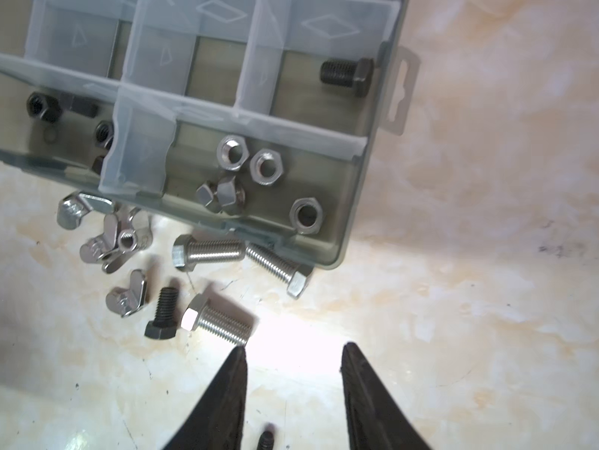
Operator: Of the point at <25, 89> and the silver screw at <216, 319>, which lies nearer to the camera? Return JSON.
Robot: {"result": "silver screw at <216, 319>"}
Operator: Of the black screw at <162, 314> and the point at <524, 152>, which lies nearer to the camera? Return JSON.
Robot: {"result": "point at <524, 152>"}
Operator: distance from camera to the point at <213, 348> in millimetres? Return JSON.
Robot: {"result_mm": 206}
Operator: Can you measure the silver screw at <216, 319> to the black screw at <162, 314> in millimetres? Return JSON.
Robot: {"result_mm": 46}
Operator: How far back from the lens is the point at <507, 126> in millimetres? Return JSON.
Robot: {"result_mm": 170}
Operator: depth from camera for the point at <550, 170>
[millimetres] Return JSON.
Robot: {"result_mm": 168}
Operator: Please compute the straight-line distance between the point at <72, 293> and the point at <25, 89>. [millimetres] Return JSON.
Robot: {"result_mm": 179}
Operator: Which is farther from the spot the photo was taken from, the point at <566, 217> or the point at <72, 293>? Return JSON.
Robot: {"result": "point at <72, 293>"}
